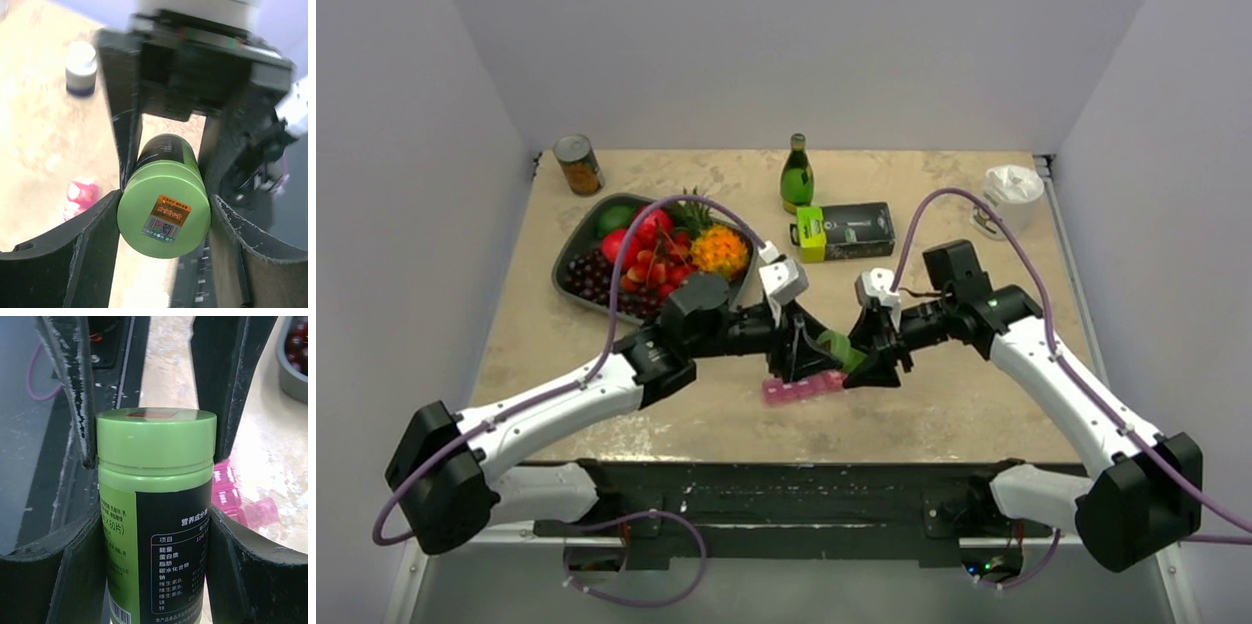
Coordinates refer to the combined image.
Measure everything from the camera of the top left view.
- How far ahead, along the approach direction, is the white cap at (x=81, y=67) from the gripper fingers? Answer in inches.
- Approx. 11.5in.
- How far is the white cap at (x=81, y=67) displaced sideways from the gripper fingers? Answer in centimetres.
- Around 14.7cm left.
